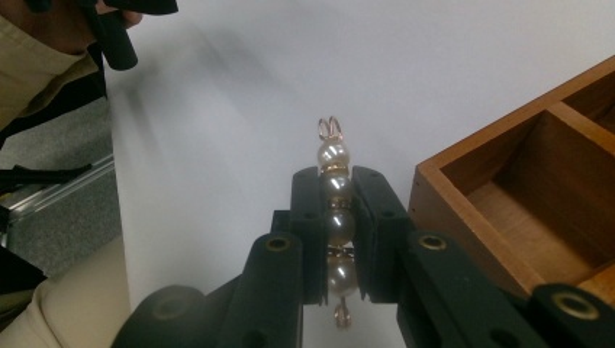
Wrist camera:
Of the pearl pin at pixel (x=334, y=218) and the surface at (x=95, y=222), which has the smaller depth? For the pearl pin at pixel (x=334, y=218) versus the surface at (x=95, y=222), closer to the camera is the pearl pin at pixel (x=334, y=218).
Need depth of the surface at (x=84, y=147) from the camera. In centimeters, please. The distance from the camera to the surface at (x=84, y=147) is 136.9 cm.
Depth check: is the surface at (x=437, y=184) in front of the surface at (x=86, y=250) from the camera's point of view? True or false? true
